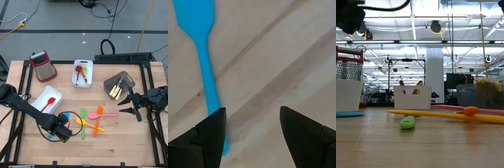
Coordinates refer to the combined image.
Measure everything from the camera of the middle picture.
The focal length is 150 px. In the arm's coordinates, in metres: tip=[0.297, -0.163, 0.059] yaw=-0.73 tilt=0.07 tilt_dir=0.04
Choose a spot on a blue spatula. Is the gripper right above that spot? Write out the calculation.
Blue spatula: at (201, 55)
Spot straight below the gripper: (245, 90)
Gap right in the picture ≈ -0.041 m
Gap up in the picture ≈ 0.036 m
Picture right, in the arm's axes = (cos(yaw), sin(yaw)) = (cos(-0.73), sin(-0.73)) = (0.745, -0.667)
Picture up, in the arm's axes = (-sin(yaw), cos(yaw)) = (0.667, 0.745)
Move = gap right · picture right + gap up · picture up = -0.041 · (0.745, -0.667) + 0.036 · (0.667, 0.745) = (-0.007, 0.054) m
Target = tip + move = (0.297, -0.163) + (-0.007, 0.054) = (0.290, -0.109) m
Length of the move = √((-0.007)² + 0.054²) = 0.054 m
Lined up (within 0.02 m)? 0.054 ≥ 0.02, so no
